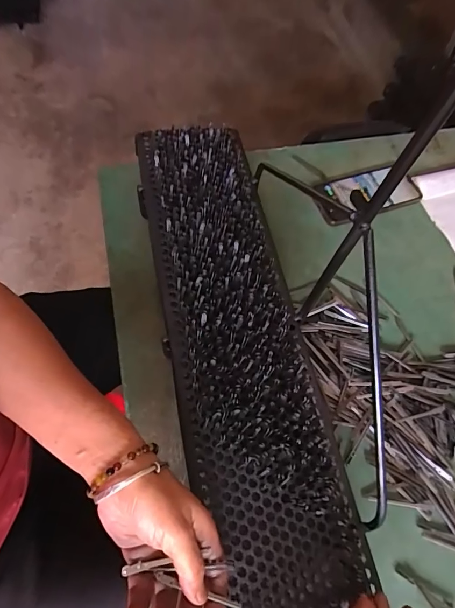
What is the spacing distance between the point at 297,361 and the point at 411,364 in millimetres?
188

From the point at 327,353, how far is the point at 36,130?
175.3 centimetres

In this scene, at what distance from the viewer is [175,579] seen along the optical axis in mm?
272

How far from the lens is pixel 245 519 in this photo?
1.070 feet

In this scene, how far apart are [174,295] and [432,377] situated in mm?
326

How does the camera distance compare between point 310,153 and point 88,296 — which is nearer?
point 88,296

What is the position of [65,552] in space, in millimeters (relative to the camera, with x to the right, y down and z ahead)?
(-170, 259, 374)

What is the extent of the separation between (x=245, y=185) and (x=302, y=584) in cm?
43.2

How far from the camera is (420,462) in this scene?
42.1 centimetres

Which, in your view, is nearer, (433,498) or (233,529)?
(233,529)

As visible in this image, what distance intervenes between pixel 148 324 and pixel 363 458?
0.30 metres

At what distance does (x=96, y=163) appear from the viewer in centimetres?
148.2

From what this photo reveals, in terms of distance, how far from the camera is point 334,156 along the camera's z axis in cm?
65.8

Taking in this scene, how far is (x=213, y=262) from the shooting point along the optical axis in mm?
424

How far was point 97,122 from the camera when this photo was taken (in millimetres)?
1566

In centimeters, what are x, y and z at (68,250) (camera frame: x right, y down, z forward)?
(-54.0, -17.8, 127.4)

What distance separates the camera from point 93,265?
4.094 feet

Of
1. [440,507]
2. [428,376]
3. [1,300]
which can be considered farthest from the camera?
[428,376]

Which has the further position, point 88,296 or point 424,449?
point 88,296

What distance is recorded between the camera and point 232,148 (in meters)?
0.52

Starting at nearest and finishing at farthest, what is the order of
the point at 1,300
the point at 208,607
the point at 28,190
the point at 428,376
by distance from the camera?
the point at 208,607 → the point at 1,300 → the point at 428,376 → the point at 28,190

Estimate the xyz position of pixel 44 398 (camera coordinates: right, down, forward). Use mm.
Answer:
(-144, 74, 288)

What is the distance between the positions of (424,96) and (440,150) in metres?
0.71
